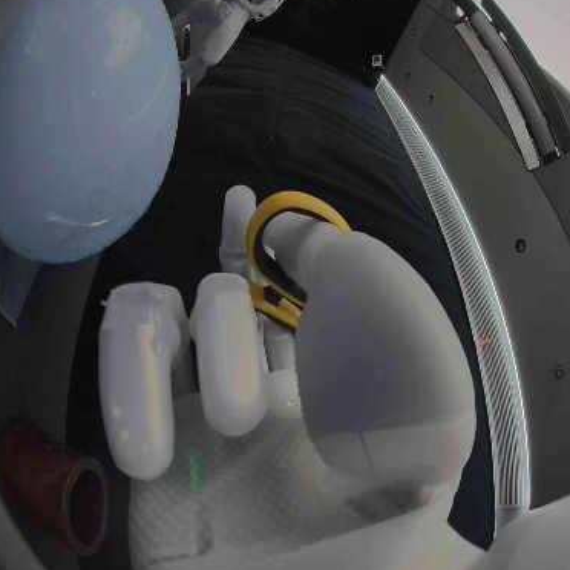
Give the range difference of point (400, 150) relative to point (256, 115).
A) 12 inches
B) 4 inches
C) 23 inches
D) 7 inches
C
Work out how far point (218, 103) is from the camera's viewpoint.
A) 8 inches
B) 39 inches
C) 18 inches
B
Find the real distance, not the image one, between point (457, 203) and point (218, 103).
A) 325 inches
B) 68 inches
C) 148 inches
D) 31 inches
B
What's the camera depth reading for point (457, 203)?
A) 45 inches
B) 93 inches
A
